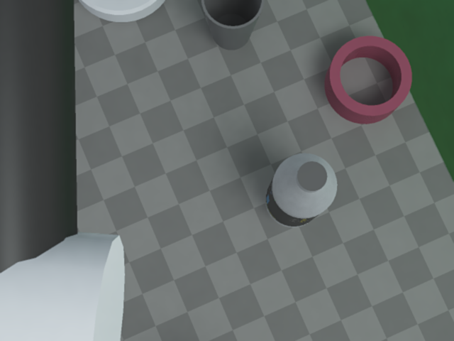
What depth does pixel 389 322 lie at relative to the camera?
3.089 ft

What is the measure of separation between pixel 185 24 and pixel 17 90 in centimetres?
65.3

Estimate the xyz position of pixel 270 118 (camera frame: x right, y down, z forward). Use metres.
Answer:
(0.056, -0.067, 0.980)

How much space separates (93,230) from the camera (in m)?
0.955

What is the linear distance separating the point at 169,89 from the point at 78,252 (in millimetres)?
626

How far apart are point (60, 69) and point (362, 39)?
62.9 centimetres

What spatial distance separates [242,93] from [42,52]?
623 mm

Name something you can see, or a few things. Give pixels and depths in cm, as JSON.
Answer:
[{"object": "cup", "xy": [232, 18], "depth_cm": 99.6}]

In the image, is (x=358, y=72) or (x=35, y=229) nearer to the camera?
(x=35, y=229)

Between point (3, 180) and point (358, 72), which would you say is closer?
point (3, 180)

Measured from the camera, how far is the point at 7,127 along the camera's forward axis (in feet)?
1.189

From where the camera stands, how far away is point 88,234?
1.324 feet

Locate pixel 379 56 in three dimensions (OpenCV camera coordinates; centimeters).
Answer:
(19.4, -14.6, 97.5)

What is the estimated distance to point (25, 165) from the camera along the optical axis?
366 mm

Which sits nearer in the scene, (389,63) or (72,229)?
(72,229)

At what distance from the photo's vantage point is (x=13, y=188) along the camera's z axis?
364 mm

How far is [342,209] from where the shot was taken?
3.158 ft

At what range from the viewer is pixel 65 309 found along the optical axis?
0.352 m
